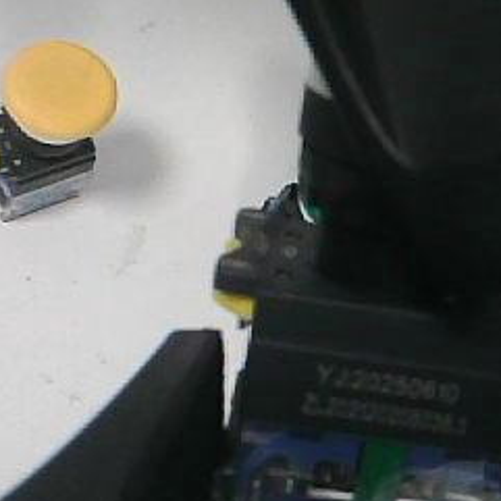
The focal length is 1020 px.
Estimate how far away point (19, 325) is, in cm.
38.9
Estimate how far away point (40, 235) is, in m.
0.408
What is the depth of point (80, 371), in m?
0.392
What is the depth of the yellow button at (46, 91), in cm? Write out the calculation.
Actual size ≈ 3.7 cm
Endpoints: (3, 91), (115, 91)
Size in pixels = 115 - 3 = 112 px
Distance = focal length * actual size / size in pixels = 1020 * 3.7 / 112 = 33.7 cm
